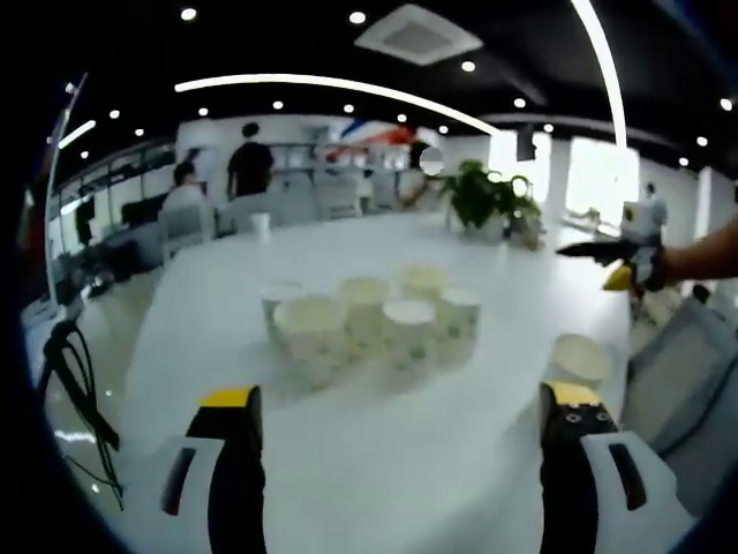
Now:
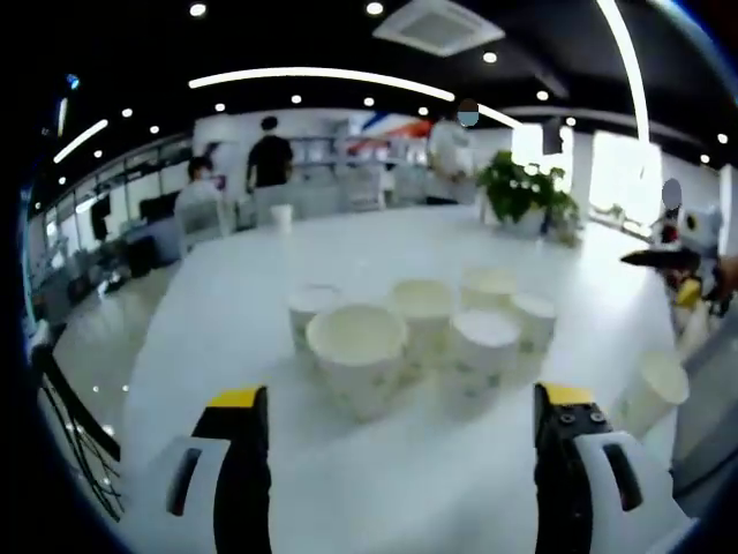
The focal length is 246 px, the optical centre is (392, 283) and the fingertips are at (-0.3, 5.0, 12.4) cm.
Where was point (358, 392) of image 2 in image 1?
[310, 360]
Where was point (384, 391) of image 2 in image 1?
[330, 360]
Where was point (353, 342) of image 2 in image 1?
[307, 320]
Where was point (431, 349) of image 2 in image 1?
[374, 332]
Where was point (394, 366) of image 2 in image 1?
[338, 341]
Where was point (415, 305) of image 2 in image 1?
[358, 295]
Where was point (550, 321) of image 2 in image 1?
[470, 309]
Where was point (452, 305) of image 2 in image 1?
[387, 295]
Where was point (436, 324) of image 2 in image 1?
[372, 310]
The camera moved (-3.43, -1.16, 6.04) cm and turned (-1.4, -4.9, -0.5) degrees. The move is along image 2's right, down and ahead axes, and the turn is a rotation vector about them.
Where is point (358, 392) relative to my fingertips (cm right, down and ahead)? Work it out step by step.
Same point in image 1: (310, 360)
Lens distortion: small
Without the rotation = (310, 360) rotated by (1.4, 4.9, 0.5) degrees = (333, 351)
Disparity in y = 351 − 392 = -41 px
Pixels from centre = 351 − 283 = 68 px
Depth = (focal length × move down − pixels from centre × move ahead) ÷ disparity = (246 × (-1.16) − 68 × 6.04) ÷ (-41) = (-285.36 − 410.72) ÷ (-41) = -696.08 ÷ (-41) = 17.0 cm
Right of the camera ≈ -2.6 cm
Down from the camera ≈ 8.2 cm
From the fingertips = (right, down, depth) − fingertips = (-2.6, 8.2, 17.0) − (-0.3, 5.0, 12.4) = (-2.3, 3.2, 4.6) cm
If I closed now, would that point be between the fingertips? no
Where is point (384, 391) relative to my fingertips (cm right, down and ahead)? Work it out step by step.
Same point in image 1: (330, 360)
Lens distortion: small
Without the rotation = (330, 360) rotated by (1.4, 4.9, 0.5) degrees = (352, 352)
Disparity in y = 352 − 391 = -39 px
Pixels from centre = 352 − 283 = 69 px
Depth = (focal length × move down − pixels from centre × move ahead) ÷ disparity = (246 × (-1.16) − 69 × 6.04) ÷ (-39) = (-285.36 − 416.76) ÷ (-39) = -702.12 ÷ (-39) = 18.0 cm
Right of the camera ≈ -0.6 cm
Down from the camera ≈ 8.5 cm
From the fingertips = (right, down, depth) − fingertips = (-0.6, 8.5, 18.0) − (-0.3, 5.0, 12.4) = (-0.3, 3.5, 5.6) cm
If I closed now, would that point be between the fingertips? no
